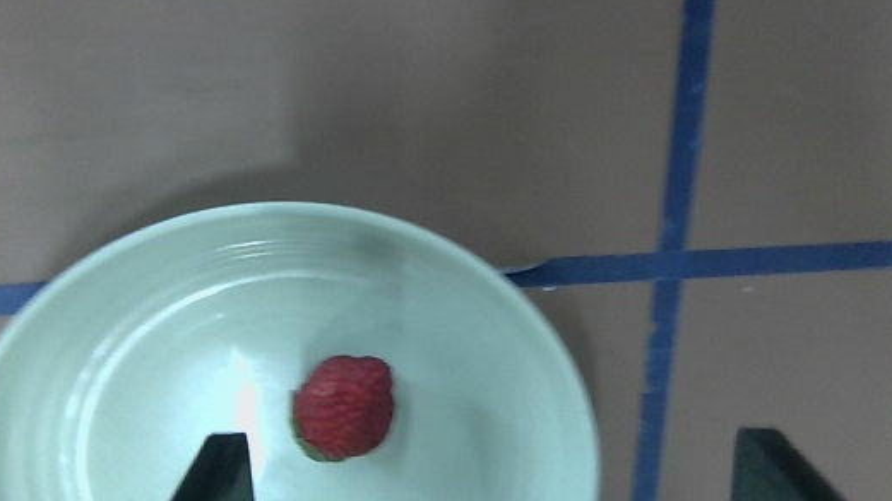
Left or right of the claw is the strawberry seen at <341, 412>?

Left

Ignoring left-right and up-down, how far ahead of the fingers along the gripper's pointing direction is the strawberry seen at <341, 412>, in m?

0.073 meters

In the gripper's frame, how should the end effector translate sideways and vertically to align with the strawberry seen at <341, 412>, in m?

0.040 meters to the left / 0.025 meters down

